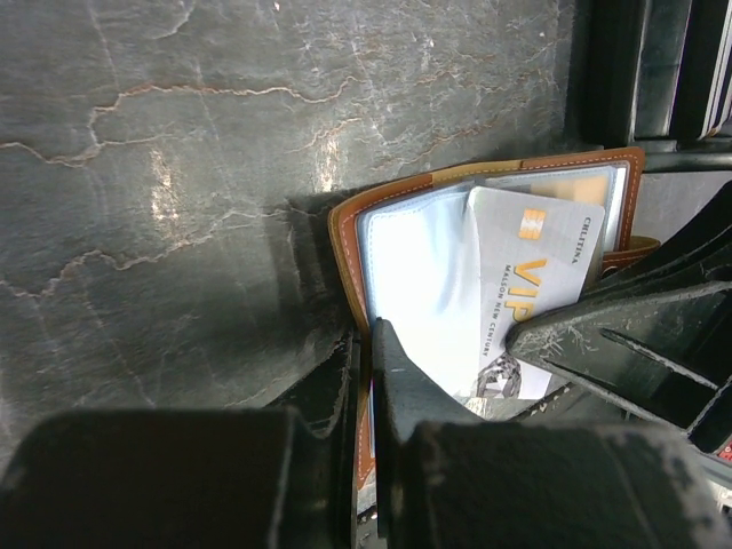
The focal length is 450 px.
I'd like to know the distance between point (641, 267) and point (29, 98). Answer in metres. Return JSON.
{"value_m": 0.206}
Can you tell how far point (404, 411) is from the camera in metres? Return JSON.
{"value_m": 0.079}
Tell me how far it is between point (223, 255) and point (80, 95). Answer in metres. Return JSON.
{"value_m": 0.047}
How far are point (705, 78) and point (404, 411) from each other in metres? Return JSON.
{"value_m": 0.206}
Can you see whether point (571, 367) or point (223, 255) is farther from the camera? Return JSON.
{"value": "point (571, 367)"}
